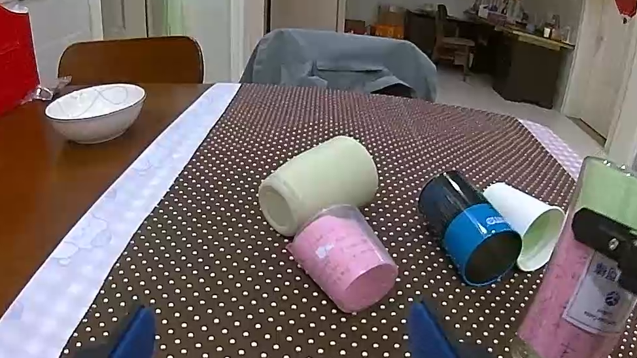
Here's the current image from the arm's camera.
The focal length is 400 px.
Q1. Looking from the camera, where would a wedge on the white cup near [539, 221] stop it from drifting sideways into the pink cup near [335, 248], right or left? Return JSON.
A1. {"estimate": "left"}

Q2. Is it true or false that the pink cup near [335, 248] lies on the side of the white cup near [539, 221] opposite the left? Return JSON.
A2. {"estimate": "false"}

